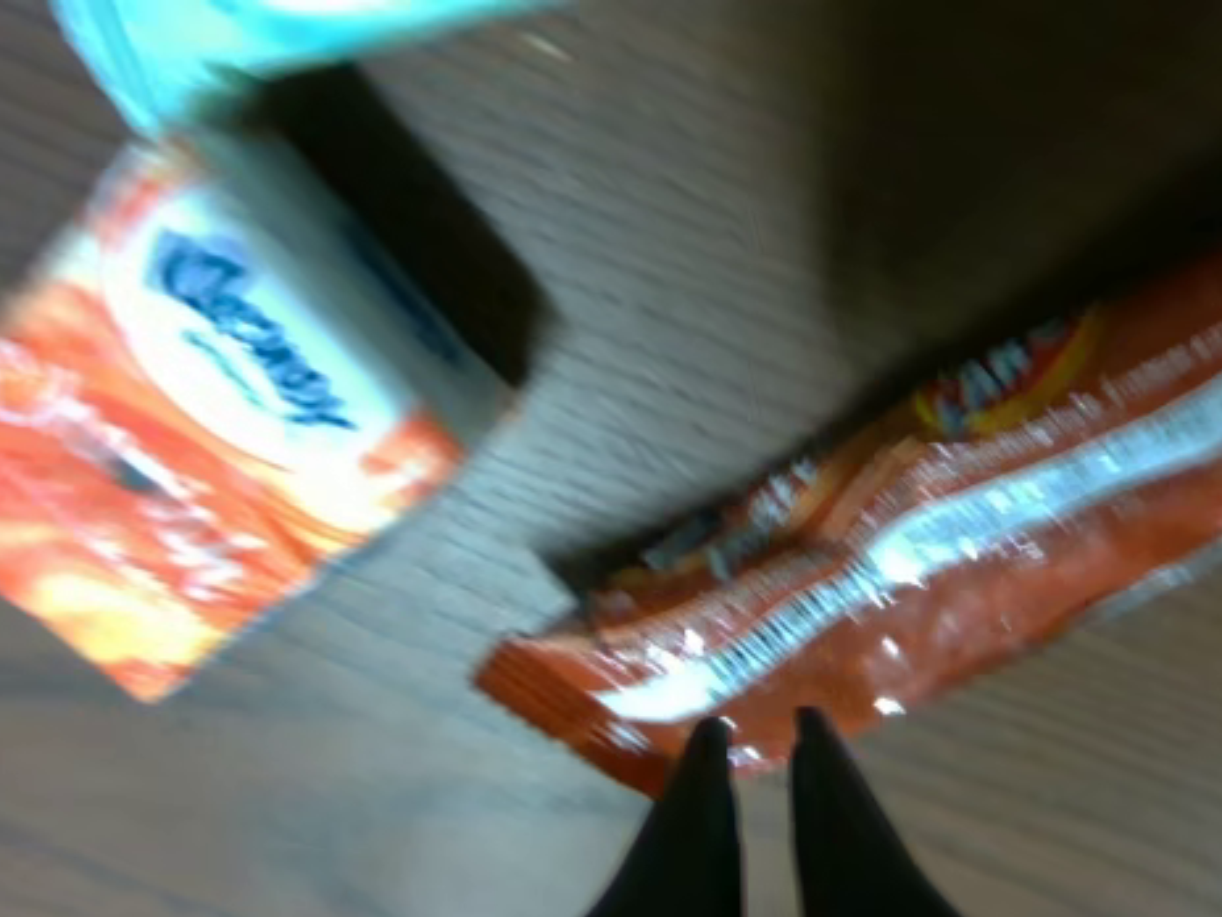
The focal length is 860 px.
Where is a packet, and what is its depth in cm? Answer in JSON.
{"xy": [1183, 409], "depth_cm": 11.7}
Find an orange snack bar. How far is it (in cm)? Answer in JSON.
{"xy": [177, 433], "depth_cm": 11.0}
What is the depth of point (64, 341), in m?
0.106
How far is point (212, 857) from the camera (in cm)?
18.6
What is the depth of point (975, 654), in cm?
14.0
